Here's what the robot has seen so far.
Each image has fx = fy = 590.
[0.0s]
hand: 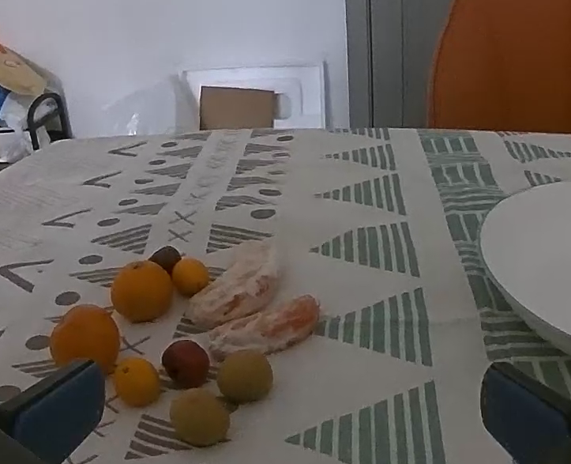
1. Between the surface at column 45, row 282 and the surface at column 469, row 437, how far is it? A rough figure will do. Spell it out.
Three hundred millimetres.
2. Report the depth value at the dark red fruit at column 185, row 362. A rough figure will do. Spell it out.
Two hundred ninety-seven millimetres.
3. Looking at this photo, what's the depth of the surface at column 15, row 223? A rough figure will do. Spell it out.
Four hundred ninety-two millimetres.
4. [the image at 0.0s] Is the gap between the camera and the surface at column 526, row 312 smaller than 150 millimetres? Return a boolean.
False
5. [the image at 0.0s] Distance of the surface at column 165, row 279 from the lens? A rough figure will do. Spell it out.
Three hundred fifty-eight millimetres.
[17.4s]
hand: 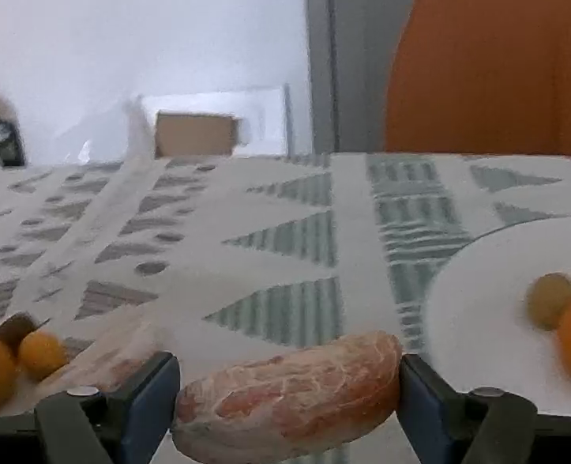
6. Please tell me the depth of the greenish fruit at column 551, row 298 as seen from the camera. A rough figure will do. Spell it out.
Two hundred sixty-three millimetres.
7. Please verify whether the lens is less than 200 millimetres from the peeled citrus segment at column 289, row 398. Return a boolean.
True
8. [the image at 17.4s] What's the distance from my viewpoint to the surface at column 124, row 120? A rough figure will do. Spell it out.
One thousand six hundred fifty-three millimetres.
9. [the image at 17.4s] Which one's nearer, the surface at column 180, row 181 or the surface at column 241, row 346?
The surface at column 241, row 346.
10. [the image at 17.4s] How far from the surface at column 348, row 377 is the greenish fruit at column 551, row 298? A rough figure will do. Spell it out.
One hundred eighty-one millimetres.
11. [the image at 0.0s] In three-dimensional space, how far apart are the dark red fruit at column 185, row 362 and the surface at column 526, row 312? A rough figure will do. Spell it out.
One hundred seventy-six millimetres.
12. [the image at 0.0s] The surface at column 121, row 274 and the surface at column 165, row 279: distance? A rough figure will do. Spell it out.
Twenty-eight millimetres.
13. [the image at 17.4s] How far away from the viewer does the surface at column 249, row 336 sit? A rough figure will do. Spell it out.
Two hundred ninety-two millimetres.
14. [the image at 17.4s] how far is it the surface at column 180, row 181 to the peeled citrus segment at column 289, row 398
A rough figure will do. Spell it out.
Three hundred ninety-four millimetres.
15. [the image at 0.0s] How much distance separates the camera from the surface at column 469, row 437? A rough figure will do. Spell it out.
Two hundred fifty-six millimetres.
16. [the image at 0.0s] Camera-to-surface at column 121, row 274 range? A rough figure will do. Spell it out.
Three hundred fifty-three millimetres.
